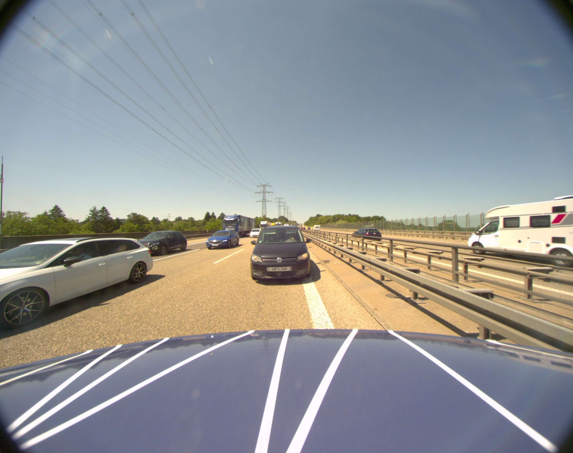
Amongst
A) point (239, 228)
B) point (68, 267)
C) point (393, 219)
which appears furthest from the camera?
point (393, 219)

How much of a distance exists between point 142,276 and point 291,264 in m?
4.67

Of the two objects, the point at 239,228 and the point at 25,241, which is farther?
the point at 239,228

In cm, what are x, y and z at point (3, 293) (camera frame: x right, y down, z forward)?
(-451, 102, 320)

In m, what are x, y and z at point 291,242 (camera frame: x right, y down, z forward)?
(0.15, 0.49, 6.91)

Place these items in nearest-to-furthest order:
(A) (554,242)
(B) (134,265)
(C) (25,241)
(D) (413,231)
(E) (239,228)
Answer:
(B) (134,265), (A) (554,242), (C) (25,241), (E) (239,228), (D) (413,231)

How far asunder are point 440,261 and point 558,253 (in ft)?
23.9

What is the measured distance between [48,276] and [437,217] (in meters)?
40.9

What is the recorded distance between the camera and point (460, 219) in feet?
93.5

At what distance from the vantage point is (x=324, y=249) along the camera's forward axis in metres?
13.3

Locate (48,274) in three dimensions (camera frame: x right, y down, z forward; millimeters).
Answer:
(-4562, 872, 3842)

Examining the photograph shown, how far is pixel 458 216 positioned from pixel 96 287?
3765cm

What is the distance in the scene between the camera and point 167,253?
47.7 feet

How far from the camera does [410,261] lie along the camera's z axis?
9.42 metres

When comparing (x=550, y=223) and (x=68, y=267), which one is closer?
(x=68, y=267)

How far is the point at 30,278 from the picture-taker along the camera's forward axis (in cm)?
359

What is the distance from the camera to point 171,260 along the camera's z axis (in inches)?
449

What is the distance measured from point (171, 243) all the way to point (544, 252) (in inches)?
773

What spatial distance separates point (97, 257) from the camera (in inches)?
190

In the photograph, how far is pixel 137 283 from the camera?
6019 millimetres

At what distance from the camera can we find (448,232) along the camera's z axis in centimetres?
3012

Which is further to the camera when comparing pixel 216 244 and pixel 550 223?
pixel 216 244

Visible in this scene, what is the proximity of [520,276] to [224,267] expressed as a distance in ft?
29.1
